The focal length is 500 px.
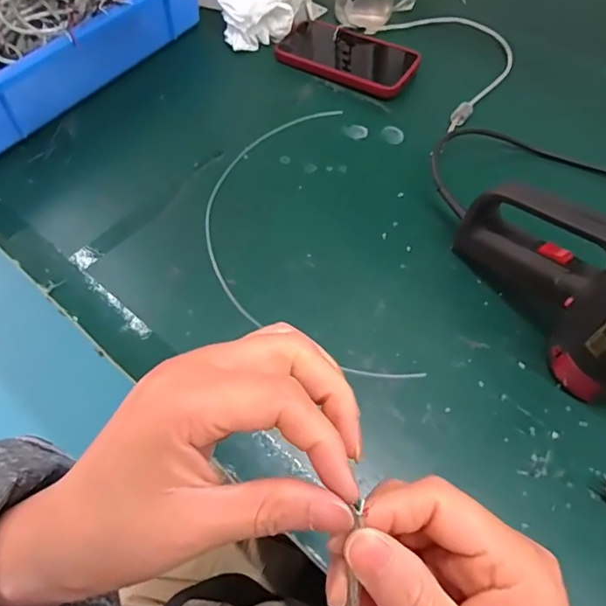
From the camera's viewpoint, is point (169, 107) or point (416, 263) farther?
point (169, 107)

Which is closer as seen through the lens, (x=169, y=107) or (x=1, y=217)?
(x=1, y=217)

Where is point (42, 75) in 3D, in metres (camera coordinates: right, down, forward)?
(-0.261, -0.228, 0.481)

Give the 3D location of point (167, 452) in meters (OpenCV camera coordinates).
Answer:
(-0.044, 0.048, 0.163)

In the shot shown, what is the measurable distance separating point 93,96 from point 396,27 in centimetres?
38.8

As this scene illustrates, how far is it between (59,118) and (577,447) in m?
0.580

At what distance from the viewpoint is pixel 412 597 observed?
0.538 ft

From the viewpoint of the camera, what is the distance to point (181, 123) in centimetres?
54.1

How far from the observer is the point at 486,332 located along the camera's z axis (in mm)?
418

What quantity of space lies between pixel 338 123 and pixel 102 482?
468 mm

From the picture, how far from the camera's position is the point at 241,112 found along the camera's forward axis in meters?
0.551

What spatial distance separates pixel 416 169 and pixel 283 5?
0.884ft

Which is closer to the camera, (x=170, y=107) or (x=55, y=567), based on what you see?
(x=55, y=567)

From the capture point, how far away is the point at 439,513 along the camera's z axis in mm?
176

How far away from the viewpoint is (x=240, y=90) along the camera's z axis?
0.567m

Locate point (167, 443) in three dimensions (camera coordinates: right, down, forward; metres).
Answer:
(-0.043, 0.045, 0.162)

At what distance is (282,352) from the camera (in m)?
0.186

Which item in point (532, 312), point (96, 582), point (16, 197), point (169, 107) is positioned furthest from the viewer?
point (169, 107)

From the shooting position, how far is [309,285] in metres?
0.441

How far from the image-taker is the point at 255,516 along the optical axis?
0.549 feet

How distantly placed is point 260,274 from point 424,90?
1.009ft

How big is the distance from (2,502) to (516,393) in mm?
344

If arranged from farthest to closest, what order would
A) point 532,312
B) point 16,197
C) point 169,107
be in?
1. point 169,107
2. point 16,197
3. point 532,312
